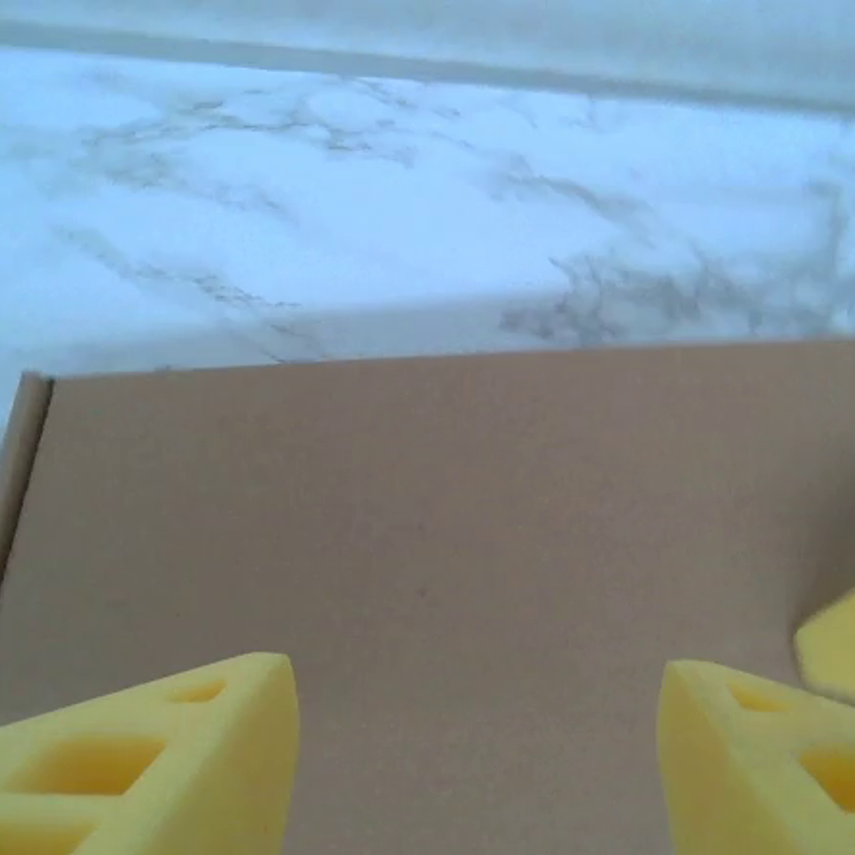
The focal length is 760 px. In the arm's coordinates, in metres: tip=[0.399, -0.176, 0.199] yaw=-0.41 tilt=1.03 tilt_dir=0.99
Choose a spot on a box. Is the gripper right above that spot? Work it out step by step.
Box: at (478, 546)
Where the gripper would land: (361, 777)
Gap right in the picture: about 0.025 m
Gap up in the picture: about 0.060 m
Picture right, in the arm's axes = (cos(yaw), sin(yaw)) = (cos(-0.41), sin(-0.41)) = (0.917, -0.399)
Picture up, in the arm's axes = (-sin(yaw), cos(yaw)) = (0.399, 0.917)
Move = gap right * picture right + gap up * picture up = 0.025 * (0.917, -0.399) + 0.060 * (0.399, 0.917) = (0.047, 0.045) m
Target = tip + move = (0.399, -0.176) + (0.047, 0.045) = (0.446, -0.131) m
Length of the move = sqrt(0.047^2 + 0.045^2) = 0.065 m
Lined up (within 0.02 m)? 0.065 >= 0.02, so no
